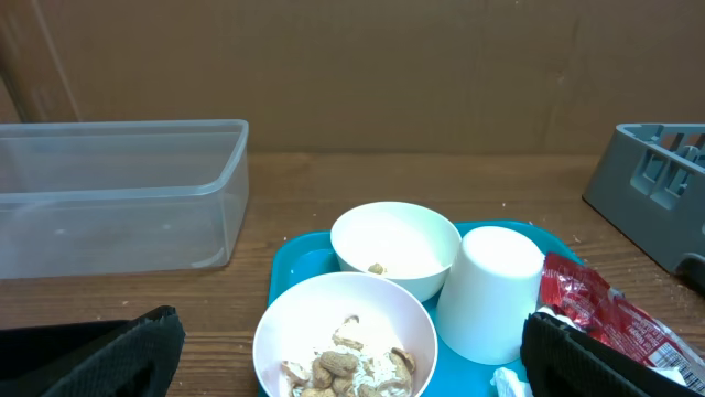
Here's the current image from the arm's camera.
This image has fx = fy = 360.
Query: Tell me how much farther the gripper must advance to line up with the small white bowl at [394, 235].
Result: The small white bowl at [394, 235] is 25.0 cm ahead.
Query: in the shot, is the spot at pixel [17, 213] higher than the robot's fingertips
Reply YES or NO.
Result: YES.
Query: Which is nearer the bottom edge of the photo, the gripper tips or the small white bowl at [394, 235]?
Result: The gripper tips are nearer the bottom of the photo than the small white bowl at [394, 235].
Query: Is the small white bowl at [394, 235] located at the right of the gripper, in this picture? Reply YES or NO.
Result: YES
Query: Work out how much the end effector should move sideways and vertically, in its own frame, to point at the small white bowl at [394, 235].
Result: To line the gripper up with the small white bowl at [394, 235] in its own frame, it should move 4.3 cm to the right and 12.7 cm down.
